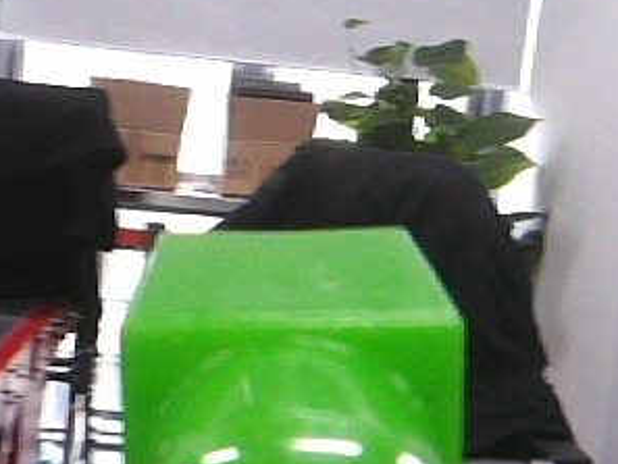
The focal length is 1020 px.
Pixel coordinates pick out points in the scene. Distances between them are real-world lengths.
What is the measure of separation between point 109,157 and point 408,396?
172.0 cm

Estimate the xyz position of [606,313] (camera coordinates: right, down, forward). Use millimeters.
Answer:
(678, 186, 2376)

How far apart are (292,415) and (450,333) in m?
0.019

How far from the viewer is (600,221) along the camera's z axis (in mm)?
2453

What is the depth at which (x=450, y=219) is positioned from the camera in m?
1.787

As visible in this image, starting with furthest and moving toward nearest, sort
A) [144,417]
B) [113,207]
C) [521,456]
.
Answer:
[113,207]
[521,456]
[144,417]

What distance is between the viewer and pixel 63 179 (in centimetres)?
178.2

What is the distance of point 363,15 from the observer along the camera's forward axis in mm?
2919

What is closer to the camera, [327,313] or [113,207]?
[327,313]

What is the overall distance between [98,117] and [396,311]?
171.9 cm

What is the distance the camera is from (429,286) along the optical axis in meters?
0.103

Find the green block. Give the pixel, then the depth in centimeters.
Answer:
[298,348], 9.3 centimeters

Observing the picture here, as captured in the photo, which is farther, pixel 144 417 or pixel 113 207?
pixel 113 207

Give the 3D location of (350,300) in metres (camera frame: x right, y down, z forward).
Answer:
(0.004, 0.007, 0.099)

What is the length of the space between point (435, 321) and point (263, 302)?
0.016m

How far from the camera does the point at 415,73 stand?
2.809 meters

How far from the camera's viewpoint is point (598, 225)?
2464 mm

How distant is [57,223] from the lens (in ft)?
5.976
